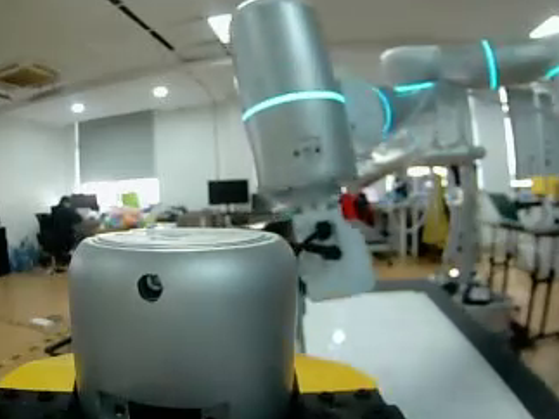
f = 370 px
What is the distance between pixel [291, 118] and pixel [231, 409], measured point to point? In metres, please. 0.264
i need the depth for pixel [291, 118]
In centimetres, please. 30.2
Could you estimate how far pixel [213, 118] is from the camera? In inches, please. 202.6
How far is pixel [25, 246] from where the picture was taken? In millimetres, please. 4470
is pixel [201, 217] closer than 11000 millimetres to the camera Yes.
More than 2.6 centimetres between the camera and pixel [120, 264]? Yes.
